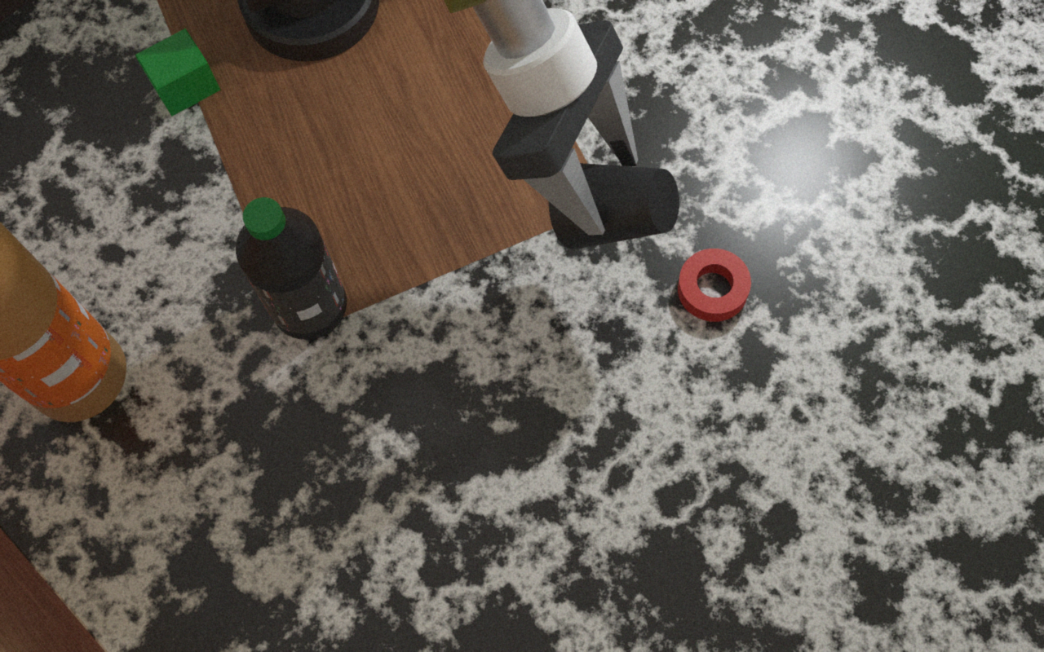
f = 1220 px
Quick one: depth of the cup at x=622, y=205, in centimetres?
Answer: 95.4 cm
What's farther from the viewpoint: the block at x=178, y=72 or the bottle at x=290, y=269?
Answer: the block
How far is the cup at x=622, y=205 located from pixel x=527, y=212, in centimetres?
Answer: 17.8 cm
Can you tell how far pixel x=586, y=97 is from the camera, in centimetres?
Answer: 90.4 cm
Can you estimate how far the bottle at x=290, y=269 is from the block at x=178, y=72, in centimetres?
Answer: 28.8 cm
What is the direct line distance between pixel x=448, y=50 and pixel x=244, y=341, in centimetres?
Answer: 34.5 cm
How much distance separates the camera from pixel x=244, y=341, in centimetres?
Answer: 108.1 cm
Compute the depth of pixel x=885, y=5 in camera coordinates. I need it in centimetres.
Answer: 118.3 cm
